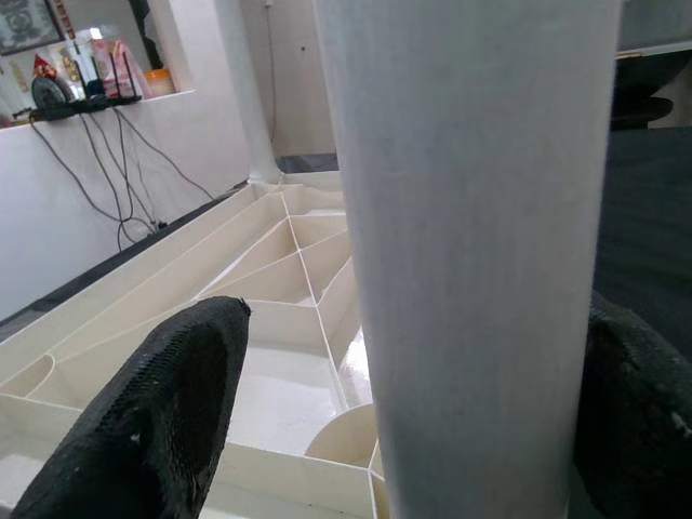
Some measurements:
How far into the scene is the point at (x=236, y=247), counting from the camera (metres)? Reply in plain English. The distance between the lens and the point at (x=236, y=247) is 0.430 m.
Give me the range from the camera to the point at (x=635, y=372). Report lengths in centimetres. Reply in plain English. The camera is separated from the point at (x=635, y=372) by 6.4 cm.
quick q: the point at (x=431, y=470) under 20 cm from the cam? Yep
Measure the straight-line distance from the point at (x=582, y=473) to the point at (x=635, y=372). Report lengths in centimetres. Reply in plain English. A straight line from the point at (x=582, y=473) to the point at (x=635, y=372) would be 2.4 cm long.
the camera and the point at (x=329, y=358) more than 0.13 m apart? Yep
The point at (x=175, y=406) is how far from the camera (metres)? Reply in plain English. Seen from the camera, the point at (x=175, y=406) lies at a depth of 0.068 m.
